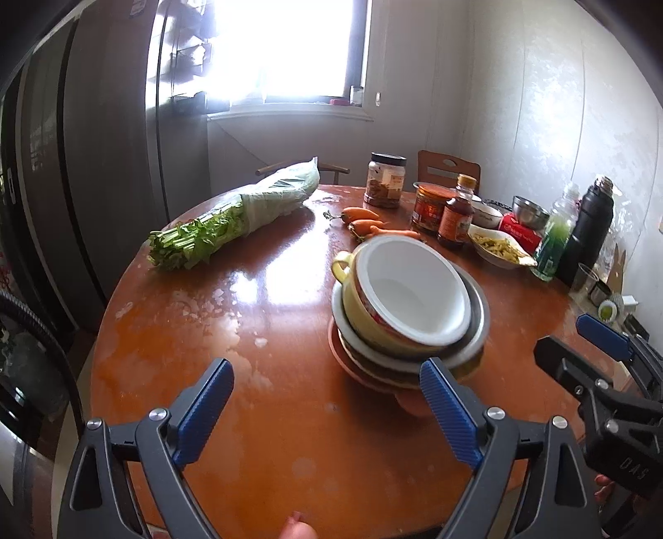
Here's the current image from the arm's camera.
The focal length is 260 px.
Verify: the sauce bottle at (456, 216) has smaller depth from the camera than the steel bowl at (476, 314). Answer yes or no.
No.
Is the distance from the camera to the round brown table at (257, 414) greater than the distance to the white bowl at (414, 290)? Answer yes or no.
No.
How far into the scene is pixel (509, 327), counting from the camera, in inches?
11.9
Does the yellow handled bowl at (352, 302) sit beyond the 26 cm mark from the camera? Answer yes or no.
No.
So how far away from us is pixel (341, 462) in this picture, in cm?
16.5
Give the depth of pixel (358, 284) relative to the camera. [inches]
7.2
